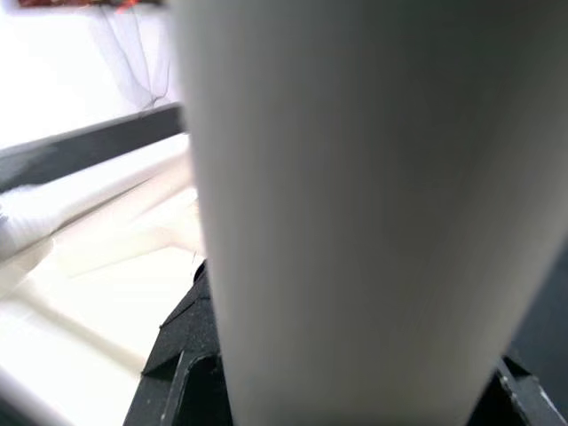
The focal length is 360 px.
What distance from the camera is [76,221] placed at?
344mm

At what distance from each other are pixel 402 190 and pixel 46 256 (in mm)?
349

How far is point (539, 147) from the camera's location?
0.04 m

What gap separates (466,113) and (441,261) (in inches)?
0.76

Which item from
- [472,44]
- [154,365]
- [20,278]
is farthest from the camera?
[20,278]

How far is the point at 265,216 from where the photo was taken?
0.05 m

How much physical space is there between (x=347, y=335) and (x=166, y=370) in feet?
0.11

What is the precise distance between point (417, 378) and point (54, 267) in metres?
0.33

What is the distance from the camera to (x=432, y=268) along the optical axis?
0.05m

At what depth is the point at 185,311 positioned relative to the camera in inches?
2.93

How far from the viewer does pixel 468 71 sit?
40 millimetres

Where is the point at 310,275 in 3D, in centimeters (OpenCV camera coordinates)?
(0.4, 0.9, 5.1)

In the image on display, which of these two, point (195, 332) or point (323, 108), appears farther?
point (195, 332)

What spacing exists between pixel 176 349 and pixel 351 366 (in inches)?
1.23

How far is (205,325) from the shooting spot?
6.9 cm

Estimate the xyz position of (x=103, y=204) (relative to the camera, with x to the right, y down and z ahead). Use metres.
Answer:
(-0.183, -0.006, 0.367)

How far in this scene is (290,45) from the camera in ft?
0.13

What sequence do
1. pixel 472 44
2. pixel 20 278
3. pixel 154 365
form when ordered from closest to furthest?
pixel 472 44, pixel 154 365, pixel 20 278

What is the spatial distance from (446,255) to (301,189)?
0.02 metres

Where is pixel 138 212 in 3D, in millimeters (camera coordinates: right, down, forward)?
(-144, 2, 360)

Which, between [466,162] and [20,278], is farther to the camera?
[20,278]

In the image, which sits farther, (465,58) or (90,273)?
(90,273)

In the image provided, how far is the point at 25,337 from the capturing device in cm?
24.5
